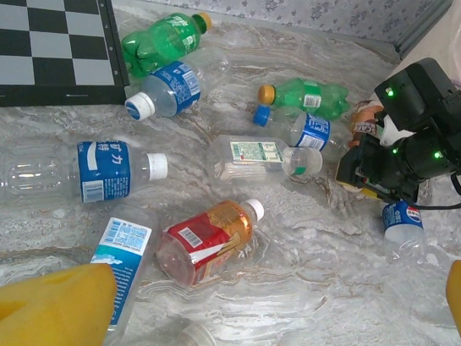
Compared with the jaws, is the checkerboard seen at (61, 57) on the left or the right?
left
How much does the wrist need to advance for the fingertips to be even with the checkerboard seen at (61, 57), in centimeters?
33.1 centimeters
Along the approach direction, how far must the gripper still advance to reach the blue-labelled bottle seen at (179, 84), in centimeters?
35.0 centimeters
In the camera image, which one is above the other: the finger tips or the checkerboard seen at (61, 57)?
the checkerboard seen at (61, 57)
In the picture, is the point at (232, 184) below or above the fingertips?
above
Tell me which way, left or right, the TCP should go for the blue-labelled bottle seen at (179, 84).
left
